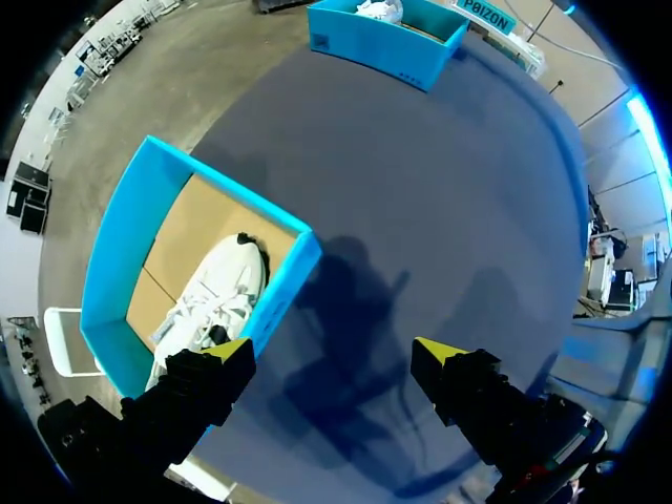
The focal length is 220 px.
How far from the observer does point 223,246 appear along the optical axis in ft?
0.865

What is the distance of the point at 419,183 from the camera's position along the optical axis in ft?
1.098

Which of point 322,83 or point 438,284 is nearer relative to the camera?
point 438,284

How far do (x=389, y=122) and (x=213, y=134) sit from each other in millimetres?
342

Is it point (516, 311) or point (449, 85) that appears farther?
point (449, 85)

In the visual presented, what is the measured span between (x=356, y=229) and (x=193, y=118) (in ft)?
5.741

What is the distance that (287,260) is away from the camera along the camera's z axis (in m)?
0.182

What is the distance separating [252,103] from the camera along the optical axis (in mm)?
353

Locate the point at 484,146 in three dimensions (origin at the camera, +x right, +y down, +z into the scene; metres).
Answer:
(0.314, -0.231, 0.342)

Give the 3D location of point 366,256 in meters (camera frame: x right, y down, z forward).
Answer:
(0.048, -0.001, 0.325)

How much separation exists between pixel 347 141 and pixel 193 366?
14.71 inches

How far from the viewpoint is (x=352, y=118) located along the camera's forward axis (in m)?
0.346

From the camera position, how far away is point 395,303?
0.319 meters

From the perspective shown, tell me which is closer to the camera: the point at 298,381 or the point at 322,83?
the point at 298,381

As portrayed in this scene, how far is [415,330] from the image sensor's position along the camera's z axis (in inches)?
12.40

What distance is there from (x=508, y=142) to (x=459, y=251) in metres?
0.329

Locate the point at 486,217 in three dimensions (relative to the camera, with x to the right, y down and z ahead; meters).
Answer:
(0.276, -0.071, 0.329)

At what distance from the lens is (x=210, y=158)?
13.49 inches

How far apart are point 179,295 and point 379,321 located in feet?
1.115

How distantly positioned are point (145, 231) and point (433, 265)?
0.499m

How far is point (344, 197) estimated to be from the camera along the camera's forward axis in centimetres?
33.3
